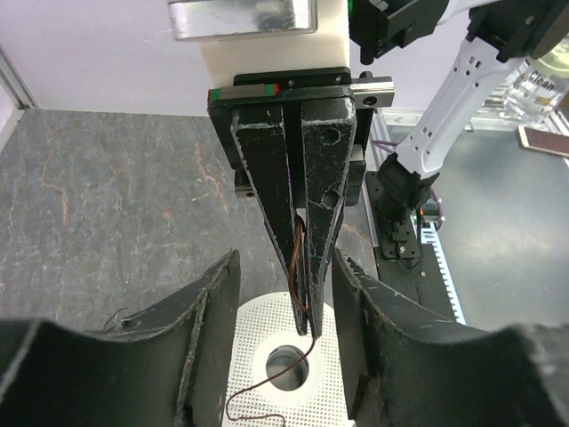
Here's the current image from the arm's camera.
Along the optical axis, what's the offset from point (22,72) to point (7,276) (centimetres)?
-19 cm

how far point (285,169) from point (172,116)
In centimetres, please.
69 cm

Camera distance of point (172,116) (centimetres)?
77 cm

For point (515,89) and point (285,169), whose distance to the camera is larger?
point (515,89)

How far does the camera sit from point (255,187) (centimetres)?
16 cm

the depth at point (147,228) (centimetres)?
60 cm

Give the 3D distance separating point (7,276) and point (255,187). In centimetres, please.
57 cm

